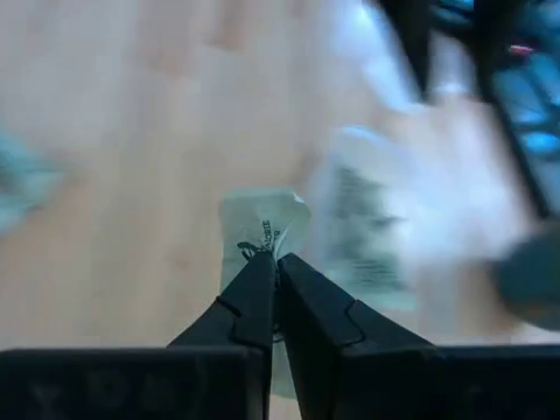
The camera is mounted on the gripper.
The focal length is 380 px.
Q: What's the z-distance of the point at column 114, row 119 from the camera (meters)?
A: Approximately 0.210 meters.
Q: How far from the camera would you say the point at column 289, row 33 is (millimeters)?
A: Approximately 360 millimeters.
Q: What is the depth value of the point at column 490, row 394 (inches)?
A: Approximately 1.6 inches.
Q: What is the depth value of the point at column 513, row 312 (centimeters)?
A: Approximately 35.3 centimeters.
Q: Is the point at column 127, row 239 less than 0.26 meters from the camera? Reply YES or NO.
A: YES.
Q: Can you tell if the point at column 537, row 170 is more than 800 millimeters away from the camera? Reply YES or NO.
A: NO.
